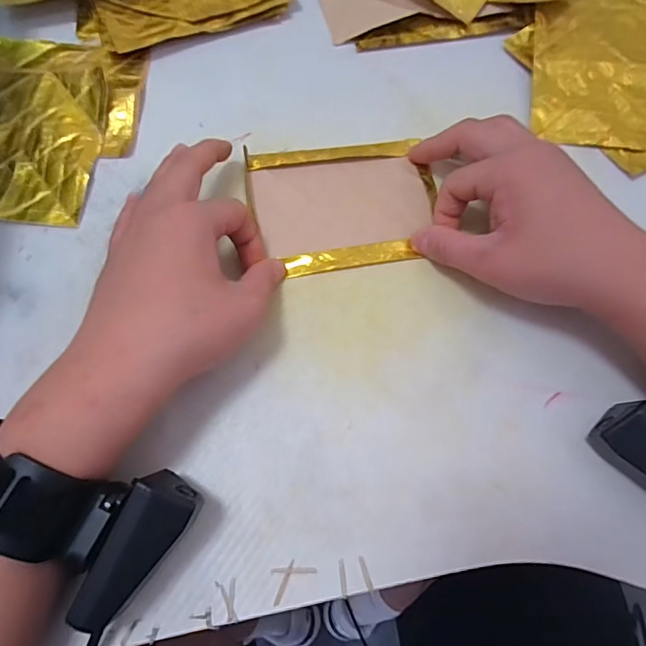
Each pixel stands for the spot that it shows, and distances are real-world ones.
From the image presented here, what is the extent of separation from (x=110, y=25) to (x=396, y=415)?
362mm

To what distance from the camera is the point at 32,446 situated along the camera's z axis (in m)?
0.20

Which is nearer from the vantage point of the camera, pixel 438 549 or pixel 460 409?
pixel 438 549

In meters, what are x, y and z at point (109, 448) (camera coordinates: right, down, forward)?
(-0.095, 0.056, 0.208)

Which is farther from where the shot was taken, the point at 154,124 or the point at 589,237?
the point at 154,124

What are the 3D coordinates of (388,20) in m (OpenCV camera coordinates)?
(0.052, -0.240, 0.371)

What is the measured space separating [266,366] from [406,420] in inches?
3.48

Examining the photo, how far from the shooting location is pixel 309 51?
0.37m

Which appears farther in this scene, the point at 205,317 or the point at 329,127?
the point at 329,127

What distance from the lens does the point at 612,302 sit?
237mm

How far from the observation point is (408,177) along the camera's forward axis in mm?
330

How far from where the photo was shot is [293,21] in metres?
0.38

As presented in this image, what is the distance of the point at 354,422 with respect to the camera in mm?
270

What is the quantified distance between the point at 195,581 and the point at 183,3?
41.3cm

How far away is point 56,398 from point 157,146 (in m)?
0.21

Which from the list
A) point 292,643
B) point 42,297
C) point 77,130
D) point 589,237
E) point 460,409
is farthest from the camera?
point 292,643

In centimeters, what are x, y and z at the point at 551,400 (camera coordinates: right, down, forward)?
(13.6, 4.6, 27.7)

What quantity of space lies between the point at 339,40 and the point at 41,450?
35.5cm

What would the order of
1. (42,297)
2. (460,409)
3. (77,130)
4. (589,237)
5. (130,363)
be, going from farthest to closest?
(77,130)
(42,297)
(460,409)
(589,237)
(130,363)

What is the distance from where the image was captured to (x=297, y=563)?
247 mm

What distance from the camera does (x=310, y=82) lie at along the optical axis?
1.192ft

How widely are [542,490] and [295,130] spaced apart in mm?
290

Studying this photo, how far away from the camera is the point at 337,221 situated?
320 mm
